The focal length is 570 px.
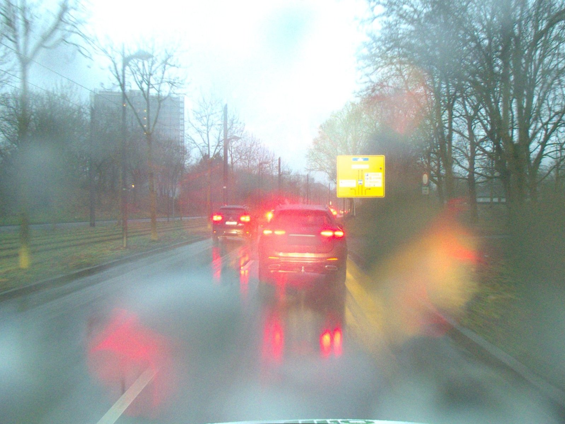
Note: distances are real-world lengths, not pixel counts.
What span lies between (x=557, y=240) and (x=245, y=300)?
635 inches

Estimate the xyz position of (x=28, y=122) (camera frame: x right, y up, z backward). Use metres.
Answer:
(-5.40, 1.82, -12.27)

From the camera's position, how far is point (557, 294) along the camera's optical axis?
29.6 ft

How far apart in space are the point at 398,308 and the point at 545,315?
3464 centimetres

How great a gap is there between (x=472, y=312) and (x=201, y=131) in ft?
94.4

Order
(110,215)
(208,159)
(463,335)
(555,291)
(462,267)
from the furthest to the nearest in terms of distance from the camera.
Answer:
(110,215), (208,159), (462,267), (555,291), (463,335)

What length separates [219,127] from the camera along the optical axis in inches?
1379

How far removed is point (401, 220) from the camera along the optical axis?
137 ft

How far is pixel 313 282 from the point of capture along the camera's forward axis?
1097cm

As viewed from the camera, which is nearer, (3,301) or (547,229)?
(3,301)

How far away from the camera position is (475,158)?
40.3 meters

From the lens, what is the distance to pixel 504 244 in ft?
68.9

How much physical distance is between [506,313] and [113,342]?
5.10 meters

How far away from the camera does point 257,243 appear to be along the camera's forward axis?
35.9 feet

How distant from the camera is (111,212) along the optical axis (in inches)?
2854

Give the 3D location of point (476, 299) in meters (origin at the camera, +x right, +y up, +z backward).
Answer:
(3.01, -1.30, -8.77)

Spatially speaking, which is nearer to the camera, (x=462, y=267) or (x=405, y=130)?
(x=462, y=267)

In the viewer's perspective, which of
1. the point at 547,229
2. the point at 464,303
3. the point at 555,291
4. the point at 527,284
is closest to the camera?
the point at 464,303

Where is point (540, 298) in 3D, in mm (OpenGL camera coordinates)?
(3987, -1273, -8703)

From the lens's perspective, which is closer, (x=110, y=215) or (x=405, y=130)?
(x=405, y=130)

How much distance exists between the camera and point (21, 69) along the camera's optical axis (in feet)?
40.1

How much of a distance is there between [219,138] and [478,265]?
2393 cm

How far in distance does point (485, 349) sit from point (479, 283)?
15.3 feet
